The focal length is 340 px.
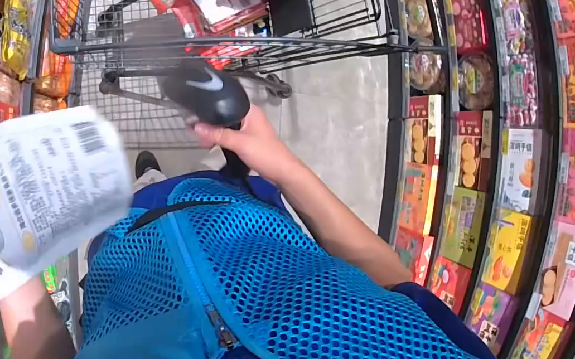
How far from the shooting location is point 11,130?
0.25 metres

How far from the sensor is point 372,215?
1.53 meters

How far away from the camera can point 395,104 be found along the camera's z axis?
5.078 ft

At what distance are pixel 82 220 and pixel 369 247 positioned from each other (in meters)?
0.34

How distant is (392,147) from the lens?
5.241 feet

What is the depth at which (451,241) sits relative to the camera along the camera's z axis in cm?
127.0

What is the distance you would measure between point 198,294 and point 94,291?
168 millimetres

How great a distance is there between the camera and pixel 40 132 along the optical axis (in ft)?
0.91

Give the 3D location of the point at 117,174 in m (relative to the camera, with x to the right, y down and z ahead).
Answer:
(-0.189, -0.005, 0.350)

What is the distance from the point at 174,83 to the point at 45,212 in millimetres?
205

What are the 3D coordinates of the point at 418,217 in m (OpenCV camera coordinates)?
(0.588, 0.169, 1.433)

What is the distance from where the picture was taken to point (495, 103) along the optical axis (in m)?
1.06

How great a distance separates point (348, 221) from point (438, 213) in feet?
3.59

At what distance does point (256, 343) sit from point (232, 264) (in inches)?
3.29

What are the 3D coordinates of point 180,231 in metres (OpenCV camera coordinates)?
(-0.095, 0.048, 0.295)

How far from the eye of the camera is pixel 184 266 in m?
0.26

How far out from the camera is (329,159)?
1.56m
